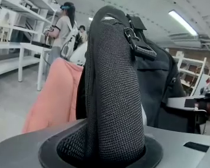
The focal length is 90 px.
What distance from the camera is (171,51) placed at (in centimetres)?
391.6

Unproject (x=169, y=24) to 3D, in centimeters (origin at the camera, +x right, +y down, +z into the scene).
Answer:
(251.6, -215.7, 258.1)

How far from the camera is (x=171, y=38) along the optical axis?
11.163ft

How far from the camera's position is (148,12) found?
7.961 ft

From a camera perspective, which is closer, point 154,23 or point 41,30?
point 41,30

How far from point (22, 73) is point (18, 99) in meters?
1.061

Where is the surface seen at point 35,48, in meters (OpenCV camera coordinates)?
(-1.174, -0.586, 1.192)

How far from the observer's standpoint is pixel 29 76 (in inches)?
67.29

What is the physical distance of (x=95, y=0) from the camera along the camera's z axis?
8.495ft

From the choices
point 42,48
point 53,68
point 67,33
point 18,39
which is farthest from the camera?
point 18,39

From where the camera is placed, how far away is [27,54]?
2.395 meters

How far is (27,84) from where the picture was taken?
4.620 ft

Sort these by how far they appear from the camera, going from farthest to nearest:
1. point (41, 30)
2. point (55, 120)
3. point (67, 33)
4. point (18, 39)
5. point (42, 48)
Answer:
point (41, 30) > point (18, 39) > point (42, 48) > point (67, 33) > point (55, 120)

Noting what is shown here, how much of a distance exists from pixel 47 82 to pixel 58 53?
90.4 centimetres

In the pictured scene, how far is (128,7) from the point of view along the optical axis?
8.340 ft

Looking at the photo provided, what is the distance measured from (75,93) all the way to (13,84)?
5.738ft

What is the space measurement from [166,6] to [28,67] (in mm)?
4352

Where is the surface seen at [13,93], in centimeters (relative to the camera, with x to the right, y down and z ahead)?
(-147.7, 19.9, 103.8)

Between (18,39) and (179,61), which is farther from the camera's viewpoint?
(179,61)

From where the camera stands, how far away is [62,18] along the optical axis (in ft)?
3.049

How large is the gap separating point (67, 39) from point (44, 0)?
71.22 inches

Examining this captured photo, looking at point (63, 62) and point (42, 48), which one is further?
point (42, 48)

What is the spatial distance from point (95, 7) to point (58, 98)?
4.485 m
